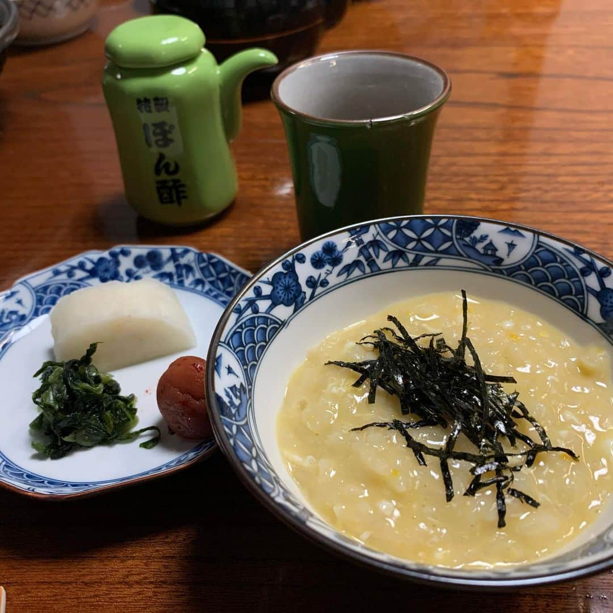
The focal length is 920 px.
Which is at a greater distance from the camera, the shredded nori seaweed topping seen at column 453, row 407 or the pitcher spout seen at column 235, row 84? Answer: the pitcher spout
What distance is there between the green ceramic teacup seen at column 359, row 135 and the green ponzu pitcher seen at column 174, row 116? A rough figure will do. Answer: 10 cm
What distance separates the green ceramic teacup seen at column 359, row 135 from the camera? A rough figure will do. Answer: 36 cm
Camera distance of the green ponzu pitcher seen at column 174, row 116? A rough figure will do. Answer: 41 cm
Work out whether pixel column 533, row 104 or the pitcher lid seen at column 153, row 41 is the more distant one. Answer: pixel column 533, row 104
Estimate depth: pixel column 581, row 349. A rough figure will do. Answer: 33 cm
What's the depth of pixel column 376, row 454 in this frame? A rough figure will do. Answer: 30 cm
